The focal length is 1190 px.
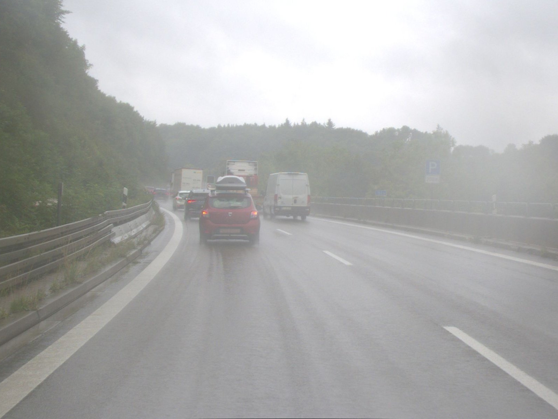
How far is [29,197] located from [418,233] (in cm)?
2014

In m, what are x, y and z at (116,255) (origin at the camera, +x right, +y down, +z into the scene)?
(-3.07, 0.86, 22.67)

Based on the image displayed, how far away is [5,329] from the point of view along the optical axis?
12.1 m

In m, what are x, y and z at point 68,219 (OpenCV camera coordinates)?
(-4.08, 0.20, 23.17)

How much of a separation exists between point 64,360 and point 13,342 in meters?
1.07

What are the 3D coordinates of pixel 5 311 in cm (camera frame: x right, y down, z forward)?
(-283, 104, 1238)

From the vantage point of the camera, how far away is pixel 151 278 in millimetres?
20540

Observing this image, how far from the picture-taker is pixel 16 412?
830 centimetres

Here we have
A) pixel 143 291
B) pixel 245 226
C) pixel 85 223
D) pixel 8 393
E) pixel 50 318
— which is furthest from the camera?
pixel 245 226

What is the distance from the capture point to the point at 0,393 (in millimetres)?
8901

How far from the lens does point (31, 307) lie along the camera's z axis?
1366 centimetres

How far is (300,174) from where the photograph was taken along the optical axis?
6309 cm

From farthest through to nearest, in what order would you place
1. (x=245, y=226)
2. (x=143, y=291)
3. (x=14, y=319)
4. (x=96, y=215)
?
1. (x=245, y=226)
2. (x=96, y=215)
3. (x=143, y=291)
4. (x=14, y=319)

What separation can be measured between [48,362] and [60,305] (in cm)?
428

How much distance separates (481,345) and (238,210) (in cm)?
2092

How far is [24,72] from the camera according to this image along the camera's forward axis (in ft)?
176

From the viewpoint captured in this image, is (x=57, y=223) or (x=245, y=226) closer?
(x=57, y=223)

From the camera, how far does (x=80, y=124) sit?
70.2 metres

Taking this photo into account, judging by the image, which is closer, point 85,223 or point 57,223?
point 85,223

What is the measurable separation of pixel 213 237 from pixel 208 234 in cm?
20

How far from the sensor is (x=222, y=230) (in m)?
32.7

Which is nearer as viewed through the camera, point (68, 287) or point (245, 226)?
point (68, 287)

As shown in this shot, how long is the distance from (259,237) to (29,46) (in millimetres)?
40164
